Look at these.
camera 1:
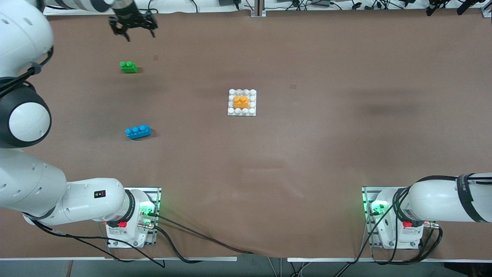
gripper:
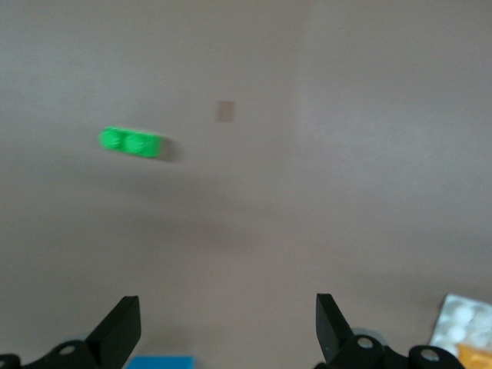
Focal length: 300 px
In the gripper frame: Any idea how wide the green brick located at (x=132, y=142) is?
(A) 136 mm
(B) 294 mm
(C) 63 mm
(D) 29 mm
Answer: (D)
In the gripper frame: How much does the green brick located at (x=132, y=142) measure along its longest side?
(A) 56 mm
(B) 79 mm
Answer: (B)
